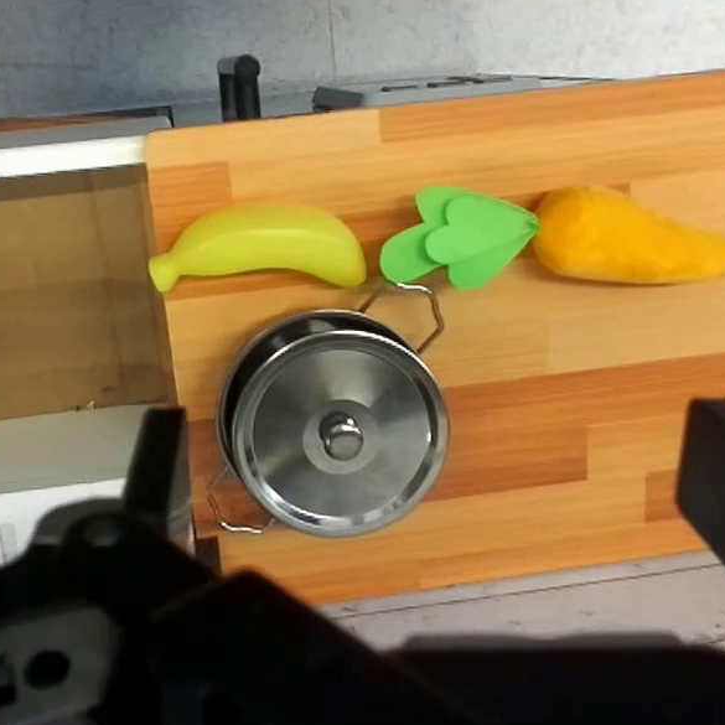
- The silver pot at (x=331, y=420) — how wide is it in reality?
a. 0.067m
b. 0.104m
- b.
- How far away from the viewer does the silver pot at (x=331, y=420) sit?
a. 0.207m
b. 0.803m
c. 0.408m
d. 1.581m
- c.
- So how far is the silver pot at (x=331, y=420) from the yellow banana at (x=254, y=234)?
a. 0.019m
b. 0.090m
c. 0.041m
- b.
